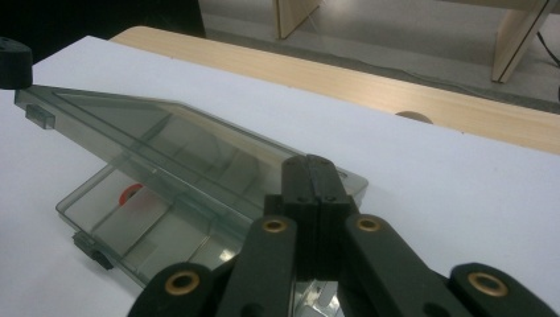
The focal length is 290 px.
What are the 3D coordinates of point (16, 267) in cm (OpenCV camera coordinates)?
(-21.1, 8.7, 22.8)

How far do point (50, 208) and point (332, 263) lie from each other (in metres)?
0.293

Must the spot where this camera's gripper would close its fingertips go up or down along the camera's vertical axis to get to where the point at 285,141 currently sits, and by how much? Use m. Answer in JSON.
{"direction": "up", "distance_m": 0.024}

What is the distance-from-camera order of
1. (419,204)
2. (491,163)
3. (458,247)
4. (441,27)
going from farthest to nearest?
1. (441,27)
2. (491,163)
3. (419,204)
4. (458,247)

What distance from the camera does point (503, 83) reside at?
138.7 cm

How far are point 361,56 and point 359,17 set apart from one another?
478mm

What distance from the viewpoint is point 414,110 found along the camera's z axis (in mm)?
353

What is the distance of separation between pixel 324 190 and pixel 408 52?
1.794 metres

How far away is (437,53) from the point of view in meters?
1.591

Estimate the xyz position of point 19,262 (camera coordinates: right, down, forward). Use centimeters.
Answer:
(-21.2, 8.4, 23.1)

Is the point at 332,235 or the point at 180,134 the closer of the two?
the point at 332,235

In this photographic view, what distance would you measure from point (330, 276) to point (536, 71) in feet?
6.239

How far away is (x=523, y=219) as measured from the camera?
23.1 cm

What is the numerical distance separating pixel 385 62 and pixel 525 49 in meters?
0.591

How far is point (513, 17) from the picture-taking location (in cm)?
144.5

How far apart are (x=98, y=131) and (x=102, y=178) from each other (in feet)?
0.322

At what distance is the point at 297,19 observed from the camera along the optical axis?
1.821m

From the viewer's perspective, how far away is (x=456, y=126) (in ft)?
1.083

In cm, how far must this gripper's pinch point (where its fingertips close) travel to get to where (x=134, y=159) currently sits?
9.1

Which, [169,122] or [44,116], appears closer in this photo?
[44,116]

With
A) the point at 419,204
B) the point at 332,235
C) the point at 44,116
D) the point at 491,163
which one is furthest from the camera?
the point at 491,163

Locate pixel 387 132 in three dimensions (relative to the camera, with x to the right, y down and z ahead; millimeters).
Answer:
(113, -27, 301)

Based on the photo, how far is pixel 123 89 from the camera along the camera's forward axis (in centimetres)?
38.3

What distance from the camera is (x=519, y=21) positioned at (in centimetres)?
128.3

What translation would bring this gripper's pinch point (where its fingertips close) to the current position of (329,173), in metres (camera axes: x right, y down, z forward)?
(0.008, -0.001, -0.013)

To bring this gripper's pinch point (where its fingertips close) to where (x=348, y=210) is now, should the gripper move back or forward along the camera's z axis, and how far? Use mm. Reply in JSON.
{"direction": "back", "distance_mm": 33}
